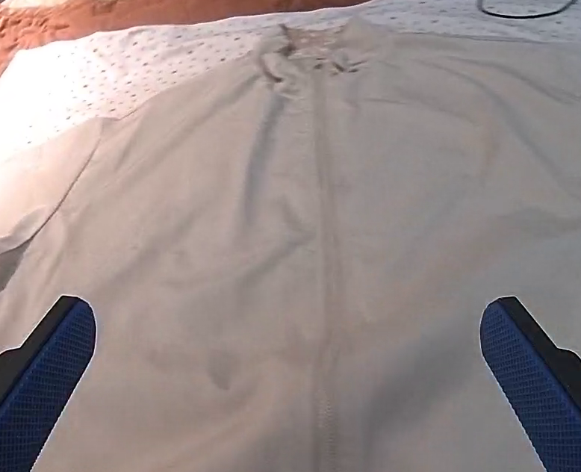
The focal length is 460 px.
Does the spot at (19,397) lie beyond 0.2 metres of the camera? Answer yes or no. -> no
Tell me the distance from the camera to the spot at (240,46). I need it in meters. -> 0.764
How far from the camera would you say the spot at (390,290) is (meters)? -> 0.374
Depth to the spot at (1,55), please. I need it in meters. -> 0.826
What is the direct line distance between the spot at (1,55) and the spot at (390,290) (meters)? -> 0.942
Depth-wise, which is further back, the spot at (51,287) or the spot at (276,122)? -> spot at (276,122)
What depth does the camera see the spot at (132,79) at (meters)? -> 0.757
